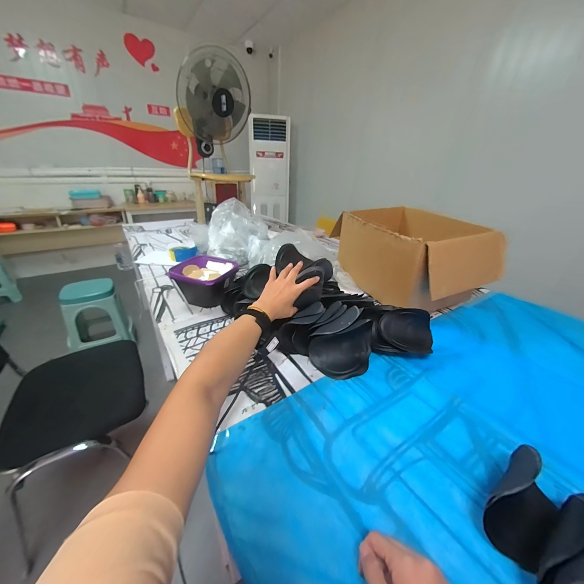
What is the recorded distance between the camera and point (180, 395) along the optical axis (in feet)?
1.09

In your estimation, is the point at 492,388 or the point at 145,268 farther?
the point at 145,268

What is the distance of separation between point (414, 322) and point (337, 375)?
0.27 meters

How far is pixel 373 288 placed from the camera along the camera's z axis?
0.97 m

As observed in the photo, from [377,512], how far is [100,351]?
123.9 centimetres

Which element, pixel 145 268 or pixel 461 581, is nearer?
pixel 461 581

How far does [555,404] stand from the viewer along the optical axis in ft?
1.85

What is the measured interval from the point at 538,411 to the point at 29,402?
1545 millimetres

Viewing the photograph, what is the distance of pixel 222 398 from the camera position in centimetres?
38.7

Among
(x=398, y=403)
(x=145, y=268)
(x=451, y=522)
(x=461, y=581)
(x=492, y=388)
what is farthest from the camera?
(x=145, y=268)

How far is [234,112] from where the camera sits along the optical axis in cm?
154.4

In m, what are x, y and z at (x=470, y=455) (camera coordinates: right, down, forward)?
(0.309, 0.283, 0.443)

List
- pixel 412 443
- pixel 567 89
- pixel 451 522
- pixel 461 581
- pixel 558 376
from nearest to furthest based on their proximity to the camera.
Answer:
pixel 461 581, pixel 451 522, pixel 412 443, pixel 558 376, pixel 567 89

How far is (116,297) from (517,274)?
311.9 centimetres

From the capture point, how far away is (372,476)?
40.7 cm

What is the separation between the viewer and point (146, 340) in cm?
204.0

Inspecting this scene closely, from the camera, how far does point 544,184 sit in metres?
1.81

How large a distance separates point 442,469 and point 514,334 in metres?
0.61

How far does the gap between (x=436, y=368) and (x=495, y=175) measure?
2330 mm

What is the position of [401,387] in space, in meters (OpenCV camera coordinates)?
(0.246, 0.214, 0.573)

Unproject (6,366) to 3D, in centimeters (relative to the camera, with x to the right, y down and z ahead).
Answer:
(-110.0, 28.6, 98.4)

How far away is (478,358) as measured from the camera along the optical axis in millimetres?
695
